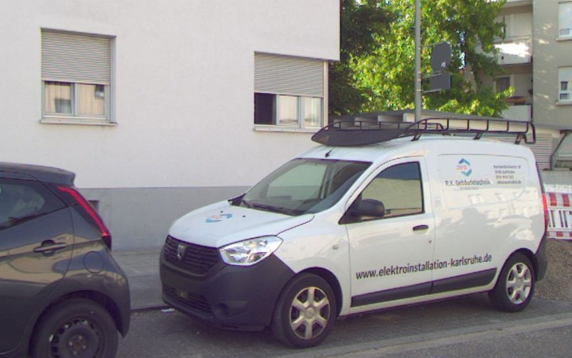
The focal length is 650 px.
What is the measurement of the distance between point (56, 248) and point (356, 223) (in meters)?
2.69

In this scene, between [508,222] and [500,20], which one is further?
[500,20]

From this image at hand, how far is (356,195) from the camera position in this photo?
578cm

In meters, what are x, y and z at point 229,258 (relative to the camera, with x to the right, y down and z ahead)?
(-0.47, 0.62, 5.29)

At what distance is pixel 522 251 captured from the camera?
7.30 meters

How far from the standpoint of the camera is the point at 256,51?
1187cm

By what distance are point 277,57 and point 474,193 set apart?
20.3 feet

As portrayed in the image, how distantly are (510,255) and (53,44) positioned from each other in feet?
23.1

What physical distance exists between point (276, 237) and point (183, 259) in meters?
0.93

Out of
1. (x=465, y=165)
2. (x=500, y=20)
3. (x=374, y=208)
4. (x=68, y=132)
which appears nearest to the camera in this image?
(x=374, y=208)

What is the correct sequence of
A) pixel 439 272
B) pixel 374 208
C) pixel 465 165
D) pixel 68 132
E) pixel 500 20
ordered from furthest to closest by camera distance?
pixel 500 20 > pixel 68 132 > pixel 465 165 > pixel 439 272 > pixel 374 208

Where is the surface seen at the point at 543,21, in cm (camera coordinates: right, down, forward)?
(1151, -683, 3037)

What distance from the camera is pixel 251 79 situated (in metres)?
11.9

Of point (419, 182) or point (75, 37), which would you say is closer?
point (419, 182)

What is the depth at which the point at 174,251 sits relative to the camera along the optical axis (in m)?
5.61

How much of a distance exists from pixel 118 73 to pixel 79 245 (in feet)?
21.0

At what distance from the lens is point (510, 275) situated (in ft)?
23.5

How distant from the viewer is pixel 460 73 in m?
32.0

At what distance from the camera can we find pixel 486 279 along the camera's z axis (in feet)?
23.0

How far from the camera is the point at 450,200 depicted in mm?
6556

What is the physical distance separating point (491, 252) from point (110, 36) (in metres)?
6.53

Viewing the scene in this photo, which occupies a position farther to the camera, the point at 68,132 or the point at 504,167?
the point at 68,132

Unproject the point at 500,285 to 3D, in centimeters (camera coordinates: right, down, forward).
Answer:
(221, 106, 703)
